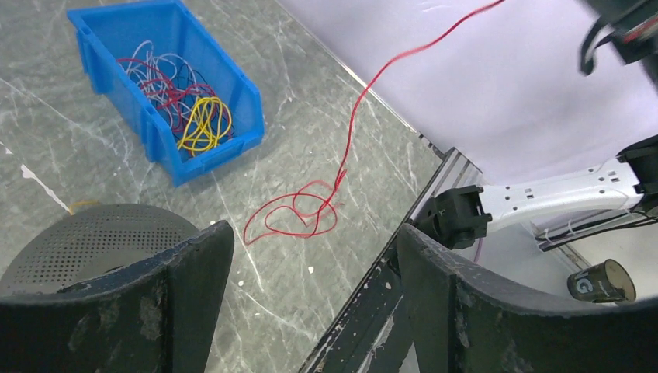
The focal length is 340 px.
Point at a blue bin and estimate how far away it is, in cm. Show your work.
Pixel: (115, 26)
Edges: (119, 112), (213, 38)
Span in the image = √((213 − 119)² + (112 − 38)²) = 120 px
Actual span ≈ 17.1 cm
Distance from the camera = focal length × actual span ÷ span in the image = 340 × 17.1 ÷ 120 = 48.5 cm
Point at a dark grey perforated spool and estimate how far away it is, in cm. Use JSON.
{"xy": [99, 240], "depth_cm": 35.3}
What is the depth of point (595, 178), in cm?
45.4
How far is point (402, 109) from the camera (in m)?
0.83
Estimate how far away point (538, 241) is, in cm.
77.7
